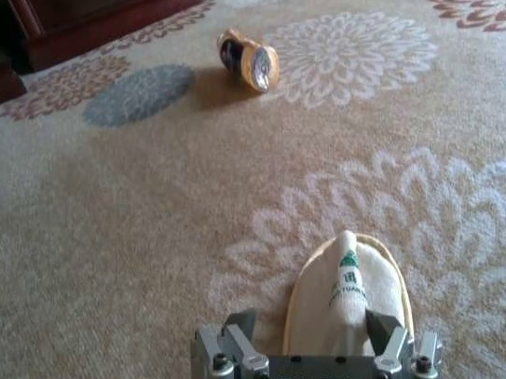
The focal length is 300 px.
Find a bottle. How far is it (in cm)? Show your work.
Position in the image: (251, 60)
Edge pixels: (237, 73), (260, 44)
Apparent size = √((260 - 237)² + (73 - 44)²) = 37 px
True size ≈ 6.9 cm
Depth = focal length × true size / apparent size = 300 × 6.9 / 37 = 55.9 cm
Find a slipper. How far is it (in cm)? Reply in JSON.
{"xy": [350, 277], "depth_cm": 22.6}
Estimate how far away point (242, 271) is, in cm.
32.2
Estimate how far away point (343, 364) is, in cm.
13.4
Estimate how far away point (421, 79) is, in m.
0.540
